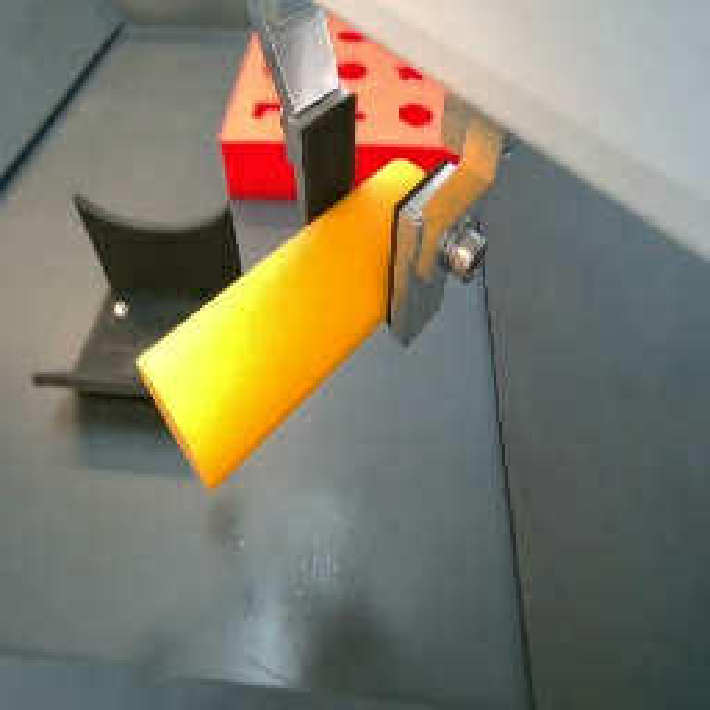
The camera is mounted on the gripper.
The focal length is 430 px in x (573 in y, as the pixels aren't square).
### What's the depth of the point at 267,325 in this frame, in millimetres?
121 mm or so.

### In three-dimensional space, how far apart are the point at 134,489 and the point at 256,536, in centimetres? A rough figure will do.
They're about 9 cm apart.

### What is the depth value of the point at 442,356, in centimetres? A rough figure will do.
It's roughly 35 cm from the lens.

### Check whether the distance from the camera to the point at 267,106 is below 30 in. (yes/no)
Yes.

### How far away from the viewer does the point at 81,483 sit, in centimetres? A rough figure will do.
About 29 cm.

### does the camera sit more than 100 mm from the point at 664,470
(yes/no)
Yes.

